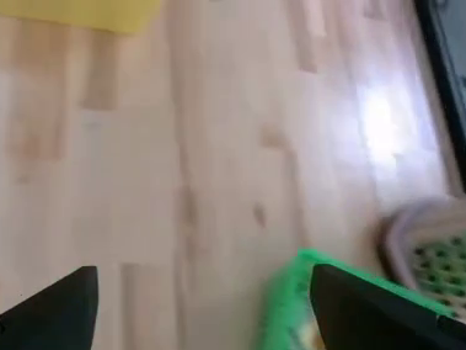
(1) Say the move that gets the fingers lined up with the basket seen at (309,339). Report lengths in centimetres. Just the number. Count right and down as positive.
Solution: 8.6, 13.3
(2) How far must I push the gripper forward so the fingertips line up with the basket seen at (309,339) (centimetres)? Just the number.
Solution: 15.1
